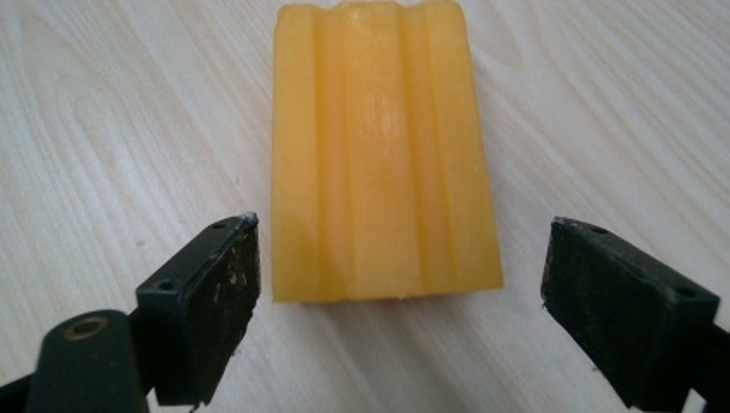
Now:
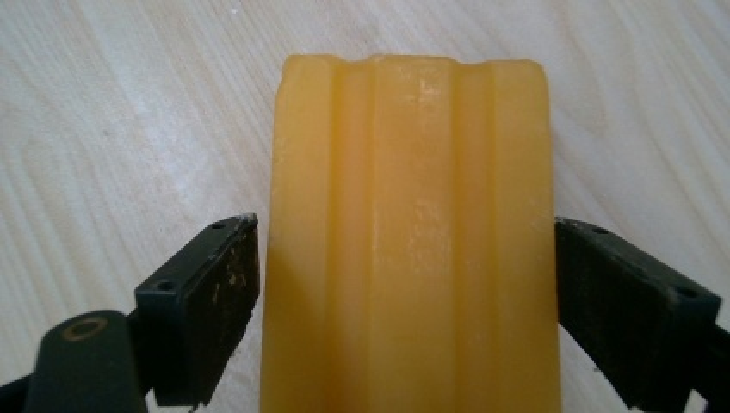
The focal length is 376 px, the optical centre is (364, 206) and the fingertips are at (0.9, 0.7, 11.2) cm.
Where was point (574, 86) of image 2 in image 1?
[488, 25]
